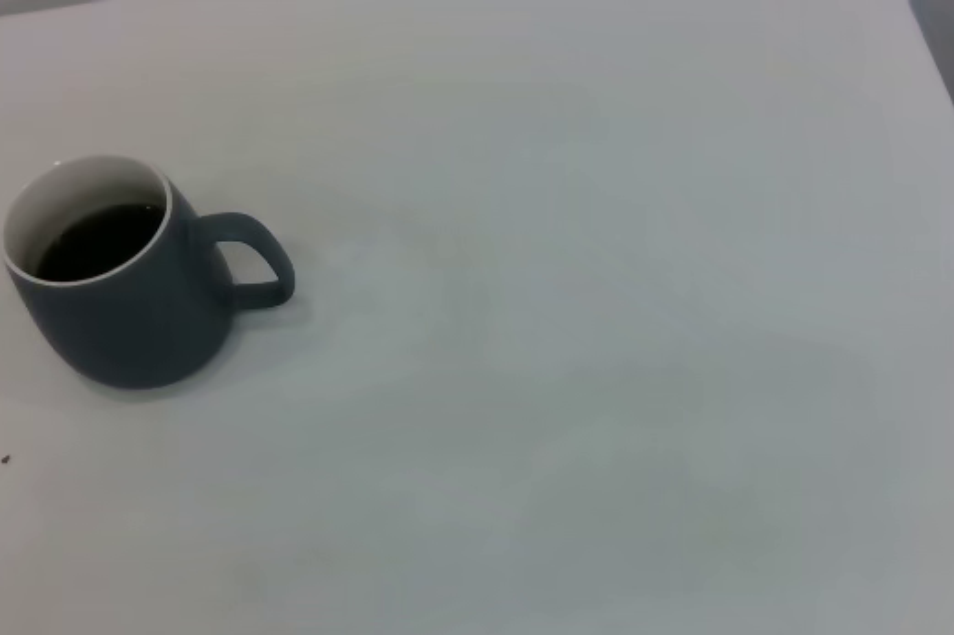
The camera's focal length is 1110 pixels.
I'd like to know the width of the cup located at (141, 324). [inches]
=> Approx. 3.6 in
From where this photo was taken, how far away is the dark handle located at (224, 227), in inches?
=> Approx. 21.6 in
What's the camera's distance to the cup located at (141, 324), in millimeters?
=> Approx. 524 mm
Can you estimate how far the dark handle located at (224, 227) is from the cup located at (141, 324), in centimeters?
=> Approx. 6.4 cm
